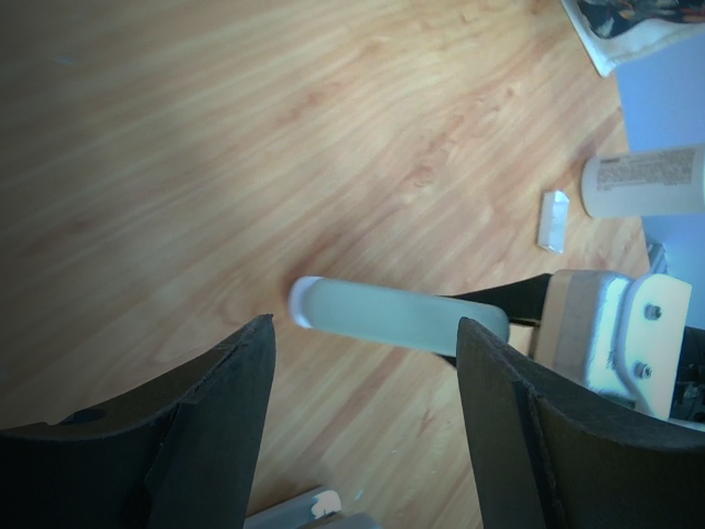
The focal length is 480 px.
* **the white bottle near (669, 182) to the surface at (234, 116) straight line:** 43.5 cm
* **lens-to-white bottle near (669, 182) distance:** 46.2 cm
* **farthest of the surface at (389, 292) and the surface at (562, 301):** the surface at (389, 292)
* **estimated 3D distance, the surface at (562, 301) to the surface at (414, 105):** 21.5 cm
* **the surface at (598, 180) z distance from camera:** 51.4 cm
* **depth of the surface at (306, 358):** 28.0 cm
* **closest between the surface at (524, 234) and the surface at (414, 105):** the surface at (414, 105)
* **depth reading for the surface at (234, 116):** 24.6 cm
